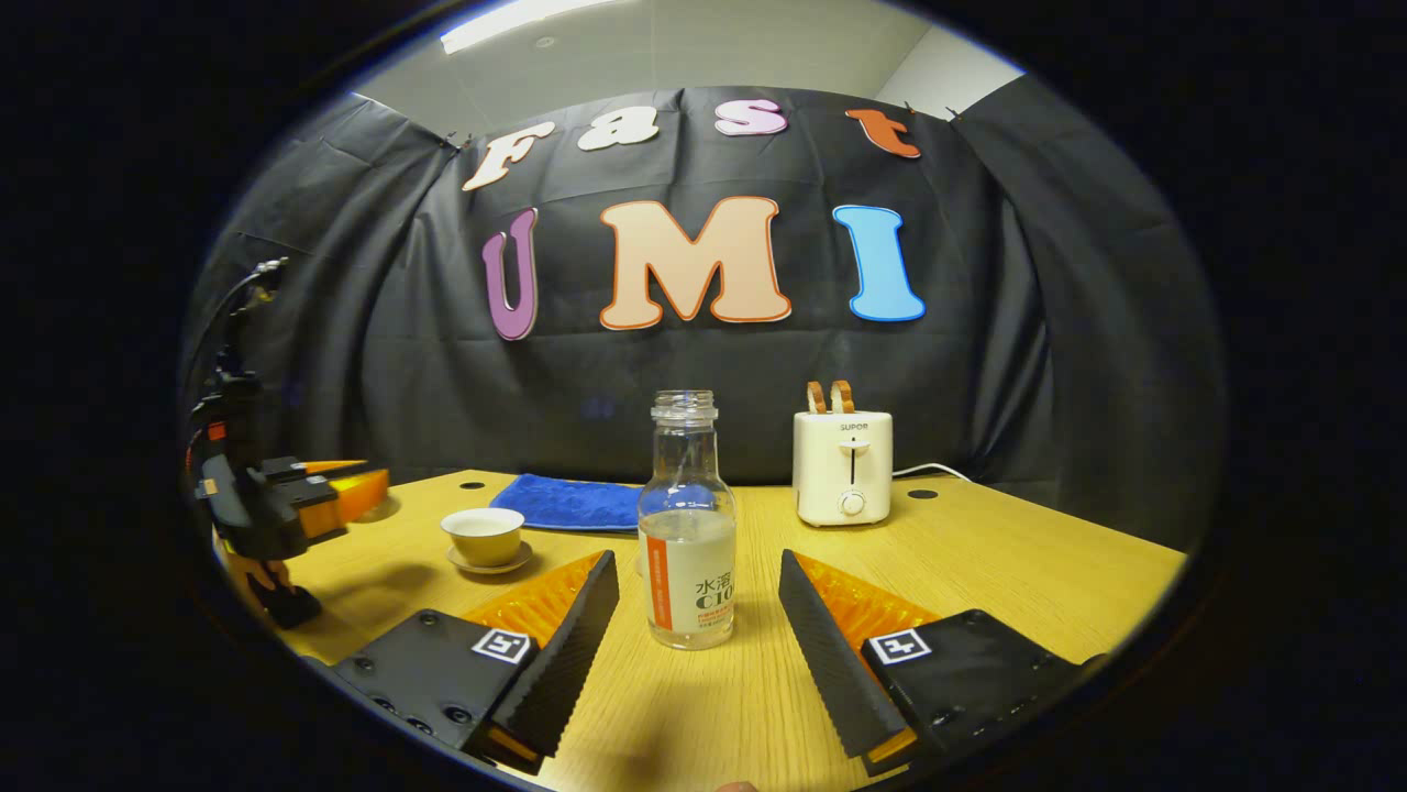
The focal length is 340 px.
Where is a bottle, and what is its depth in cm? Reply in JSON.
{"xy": [686, 507], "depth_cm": 18.3}
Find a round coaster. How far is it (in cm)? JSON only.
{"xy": [524, 548], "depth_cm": 29.4}
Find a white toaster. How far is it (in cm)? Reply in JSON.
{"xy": [842, 441], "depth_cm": 38.4}
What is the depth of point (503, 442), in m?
0.648
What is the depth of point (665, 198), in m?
0.519
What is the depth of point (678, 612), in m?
0.178
